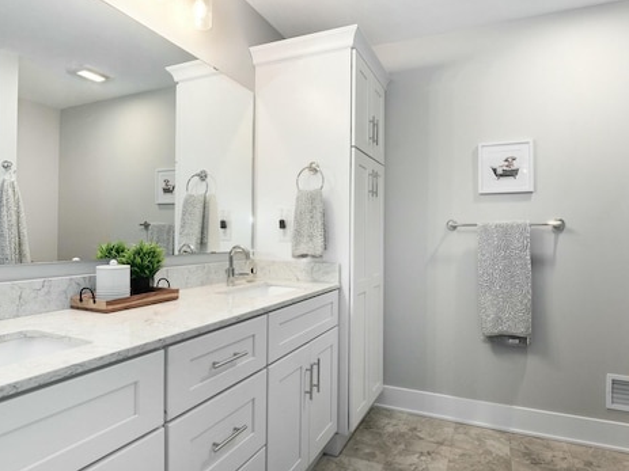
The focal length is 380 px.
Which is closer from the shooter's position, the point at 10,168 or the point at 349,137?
the point at 10,168

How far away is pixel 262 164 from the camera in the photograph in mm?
2254

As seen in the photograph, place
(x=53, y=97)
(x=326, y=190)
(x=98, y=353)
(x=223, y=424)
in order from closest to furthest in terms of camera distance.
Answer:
(x=98, y=353) → (x=223, y=424) → (x=53, y=97) → (x=326, y=190)

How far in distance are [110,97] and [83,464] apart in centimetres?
132

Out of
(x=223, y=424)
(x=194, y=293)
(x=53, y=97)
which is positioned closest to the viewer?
(x=223, y=424)

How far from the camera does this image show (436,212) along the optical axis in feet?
8.00

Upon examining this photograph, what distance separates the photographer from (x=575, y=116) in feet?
6.95

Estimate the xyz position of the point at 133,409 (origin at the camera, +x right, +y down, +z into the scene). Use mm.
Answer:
(-410, 398, 893)

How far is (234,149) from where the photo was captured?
2151mm

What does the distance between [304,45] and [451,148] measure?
42.8 inches

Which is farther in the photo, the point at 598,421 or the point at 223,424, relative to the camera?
the point at 598,421

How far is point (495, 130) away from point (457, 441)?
72.6 inches

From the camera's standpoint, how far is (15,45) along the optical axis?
4.16 feet

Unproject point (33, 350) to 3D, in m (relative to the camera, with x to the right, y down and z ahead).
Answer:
(-0.74, 0.30, 1.05)

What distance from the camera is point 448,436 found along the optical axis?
2.17 metres

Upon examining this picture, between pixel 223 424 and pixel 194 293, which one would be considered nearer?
pixel 223 424

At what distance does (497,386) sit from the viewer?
227cm

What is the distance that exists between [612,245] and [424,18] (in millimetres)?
1721

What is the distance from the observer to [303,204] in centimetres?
203

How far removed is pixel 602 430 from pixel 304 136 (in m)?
2.34

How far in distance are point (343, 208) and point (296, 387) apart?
0.93m

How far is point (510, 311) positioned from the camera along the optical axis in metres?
2.13

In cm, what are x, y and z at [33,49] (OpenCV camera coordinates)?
(-91, -60, 131)
